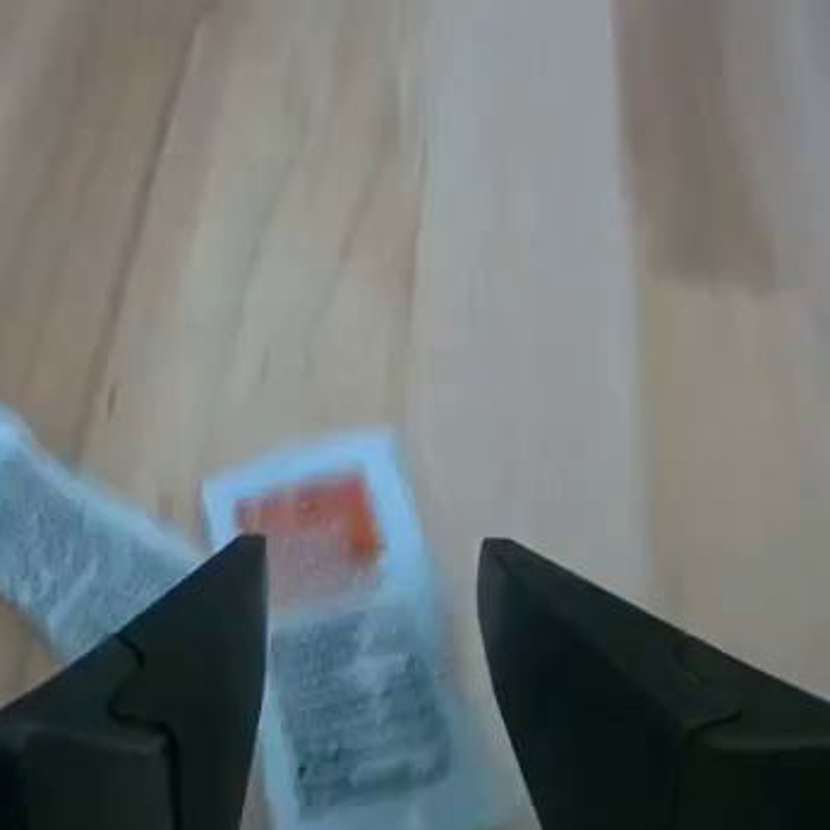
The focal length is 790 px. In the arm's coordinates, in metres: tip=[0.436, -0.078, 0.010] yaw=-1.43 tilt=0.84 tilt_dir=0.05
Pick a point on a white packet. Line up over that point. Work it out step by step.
White packet: at (382, 788)
Where the gripper would land: (356, 599)
Gap right in the image: about 0.003 m
Gap up in the image: about -0.028 m
Image right, in the arm's axes = (cos(yaw), sin(yaw)) = (cos(-1.43), sin(-1.43)) = (0.140, -0.990)
Image up, in the arm's axes = (-sin(yaw), cos(yaw)) = (0.990, 0.140)
Move = gap right * image right + gap up * image up = 0.003 * (0.140, -0.990) + (-0.028) * (0.990, 0.140) = (-0.027, -0.007) m
Target = tip + move = (0.436, -0.078) + (-0.027, -0.007) = (0.409, -0.085) m
Distance to move = sqrt((-0.027)^2 + (-0.007)^2) = 0.028 m
Already lined up (within 0.02 m)? 0.028 >= 0.02, so no
